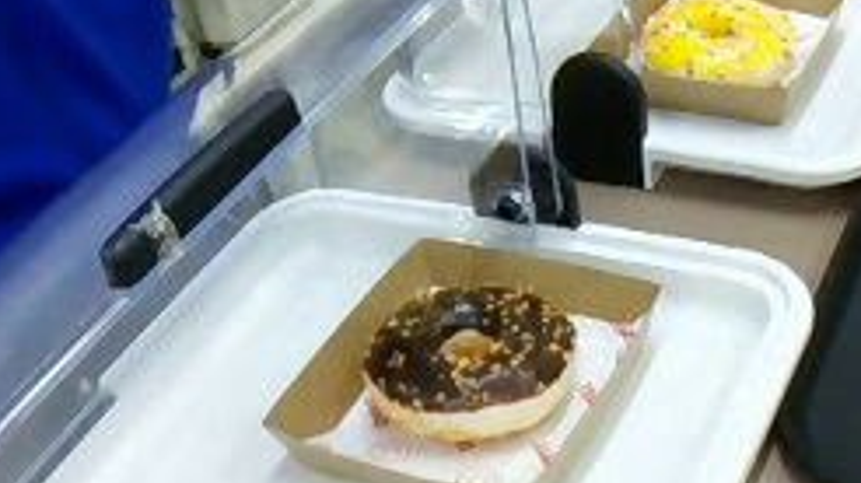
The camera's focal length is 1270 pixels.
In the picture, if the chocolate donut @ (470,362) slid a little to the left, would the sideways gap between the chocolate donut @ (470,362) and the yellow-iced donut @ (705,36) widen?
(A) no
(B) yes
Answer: (B) yes
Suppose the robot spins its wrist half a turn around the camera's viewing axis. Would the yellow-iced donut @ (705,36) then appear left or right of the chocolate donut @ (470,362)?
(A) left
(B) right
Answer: (A) left
